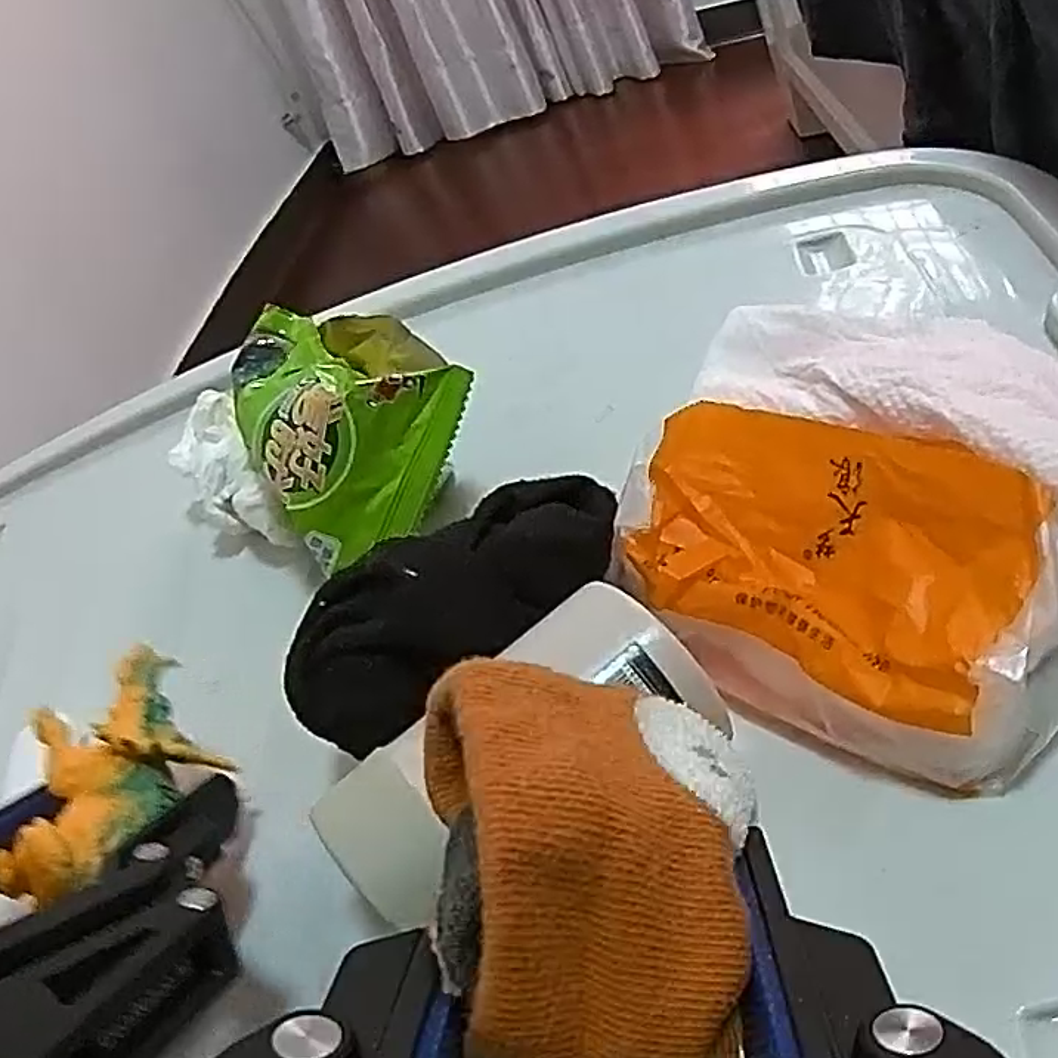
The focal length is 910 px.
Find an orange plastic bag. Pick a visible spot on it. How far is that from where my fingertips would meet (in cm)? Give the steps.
Where the fingertips would meet: pixel (618, 896), depth ≈ 12.9 cm
Orange plastic bag: pixel (878, 557), depth ≈ 19.1 cm
Forward = object depth - fingertip depth = 19.1 - 12.9 = 6.2 cm
Right of the fingertips ≈ 5.7 cm
Down from the fingertips ≈ -5.6 cm
Total distance = √(forward² + right² + down²) = √(6.2² + 5.7² + (-5.6)²) = 10.1 cm
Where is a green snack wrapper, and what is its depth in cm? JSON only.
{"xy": [352, 410], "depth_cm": 26.0}
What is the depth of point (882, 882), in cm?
17.3
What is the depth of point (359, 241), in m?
1.570
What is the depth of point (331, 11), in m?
1.500
